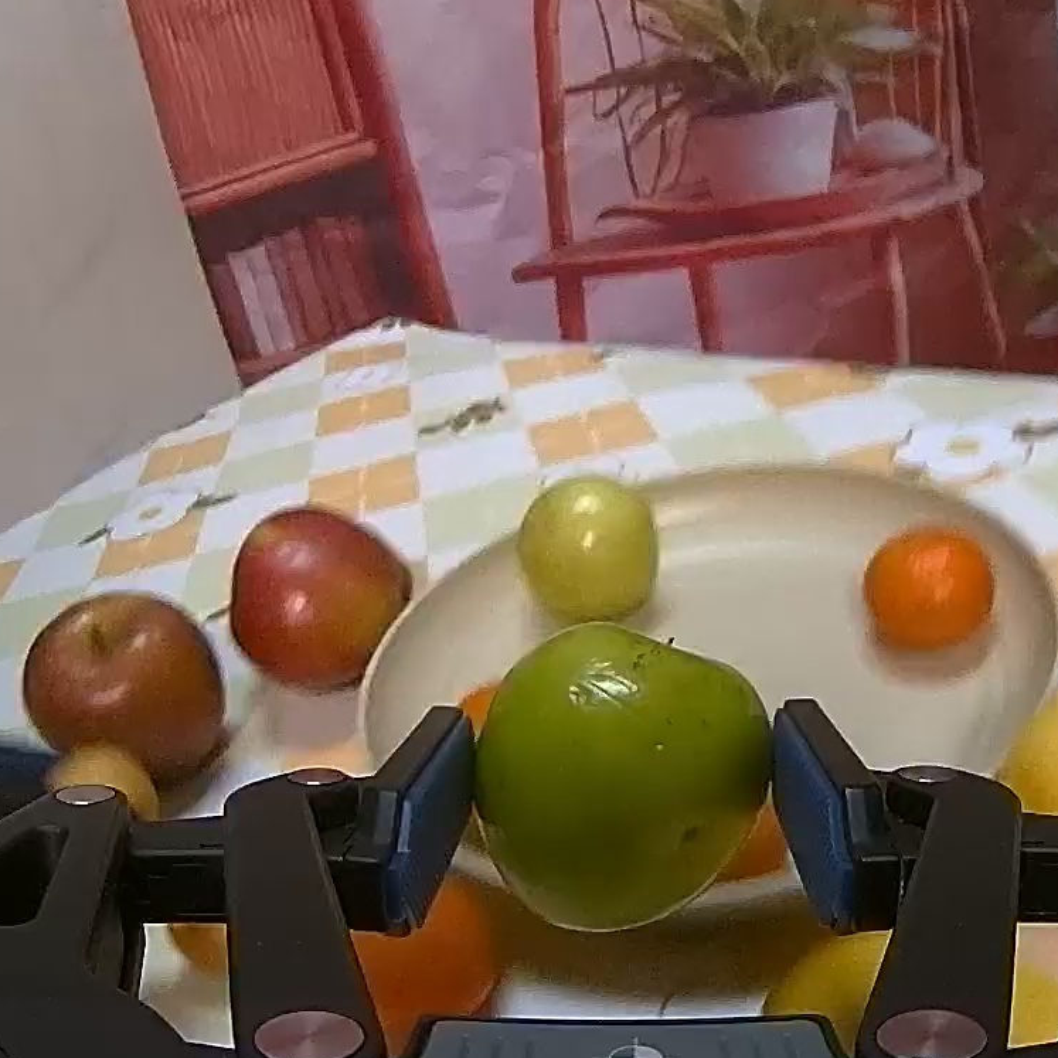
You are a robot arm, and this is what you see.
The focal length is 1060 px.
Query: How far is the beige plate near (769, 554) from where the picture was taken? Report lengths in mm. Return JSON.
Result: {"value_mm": 358}
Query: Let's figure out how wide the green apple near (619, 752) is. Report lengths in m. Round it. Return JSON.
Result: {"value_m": 0.04}
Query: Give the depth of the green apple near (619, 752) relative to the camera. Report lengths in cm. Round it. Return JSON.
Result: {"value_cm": 13}
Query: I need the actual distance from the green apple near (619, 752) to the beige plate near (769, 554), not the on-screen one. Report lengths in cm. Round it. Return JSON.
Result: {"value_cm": 23}
